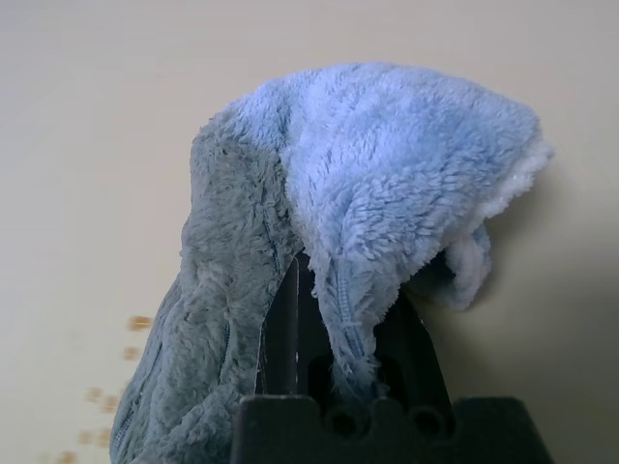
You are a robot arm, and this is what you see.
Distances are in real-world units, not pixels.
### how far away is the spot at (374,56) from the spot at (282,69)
4.8 cm

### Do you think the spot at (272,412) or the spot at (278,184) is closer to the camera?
the spot at (272,412)

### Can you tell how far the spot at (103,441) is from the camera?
13.6 cm

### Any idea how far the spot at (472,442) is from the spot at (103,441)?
13.2 cm

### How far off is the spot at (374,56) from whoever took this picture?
18.1 cm

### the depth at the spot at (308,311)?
8.9 cm

